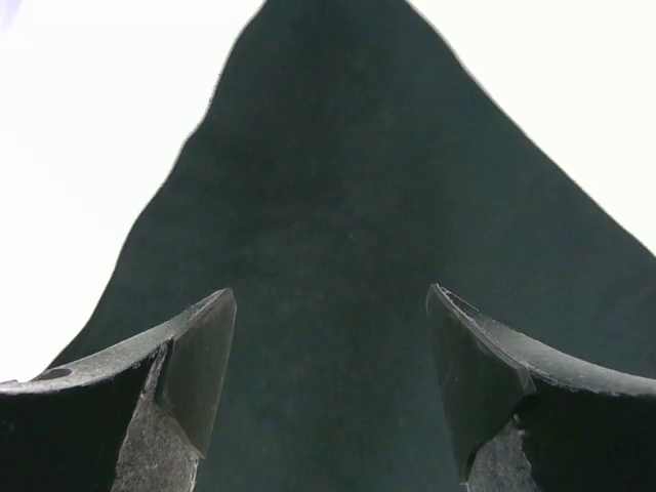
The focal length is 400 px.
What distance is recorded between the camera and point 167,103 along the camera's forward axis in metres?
0.207

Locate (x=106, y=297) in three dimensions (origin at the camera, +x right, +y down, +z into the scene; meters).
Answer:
(-0.126, 0.028, 0.220)

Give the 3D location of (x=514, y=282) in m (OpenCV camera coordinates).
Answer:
(0.121, 0.023, 0.270)

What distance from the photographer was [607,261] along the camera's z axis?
0.935 feet

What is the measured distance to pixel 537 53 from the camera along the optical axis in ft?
0.799

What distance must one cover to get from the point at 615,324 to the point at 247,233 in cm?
27.6

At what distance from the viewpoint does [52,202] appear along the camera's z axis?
206 millimetres

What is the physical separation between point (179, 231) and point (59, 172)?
2.57 inches

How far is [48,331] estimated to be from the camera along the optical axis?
0.221 m

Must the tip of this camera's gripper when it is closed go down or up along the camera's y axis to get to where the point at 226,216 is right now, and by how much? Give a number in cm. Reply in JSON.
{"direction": "up", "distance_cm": 3.6}

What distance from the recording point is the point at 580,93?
257 millimetres

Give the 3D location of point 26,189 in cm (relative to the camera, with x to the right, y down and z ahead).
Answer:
(-15.7, -3.0, 20.3)

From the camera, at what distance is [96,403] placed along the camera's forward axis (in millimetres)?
63

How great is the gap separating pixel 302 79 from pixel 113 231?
0.431 feet

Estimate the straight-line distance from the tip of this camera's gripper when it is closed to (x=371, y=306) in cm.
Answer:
10.7

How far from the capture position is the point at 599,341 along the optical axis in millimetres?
293

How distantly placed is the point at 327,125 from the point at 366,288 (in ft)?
0.325

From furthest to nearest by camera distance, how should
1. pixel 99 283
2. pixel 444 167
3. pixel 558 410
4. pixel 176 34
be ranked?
pixel 444 167 > pixel 99 283 > pixel 176 34 > pixel 558 410

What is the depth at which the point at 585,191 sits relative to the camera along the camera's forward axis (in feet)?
0.902

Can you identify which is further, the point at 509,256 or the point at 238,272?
the point at 509,256

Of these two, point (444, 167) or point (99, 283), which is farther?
point (444, 167)

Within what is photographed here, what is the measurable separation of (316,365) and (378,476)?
0.301ft

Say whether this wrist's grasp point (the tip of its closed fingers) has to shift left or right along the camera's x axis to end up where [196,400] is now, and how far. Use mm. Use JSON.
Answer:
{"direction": "left", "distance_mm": 35}

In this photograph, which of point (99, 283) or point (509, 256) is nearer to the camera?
point (99, 283)

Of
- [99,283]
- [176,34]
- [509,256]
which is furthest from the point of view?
[509,256]

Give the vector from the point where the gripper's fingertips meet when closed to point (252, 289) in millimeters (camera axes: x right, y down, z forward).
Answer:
(-45, 5, 82)

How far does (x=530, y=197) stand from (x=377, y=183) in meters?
0.106
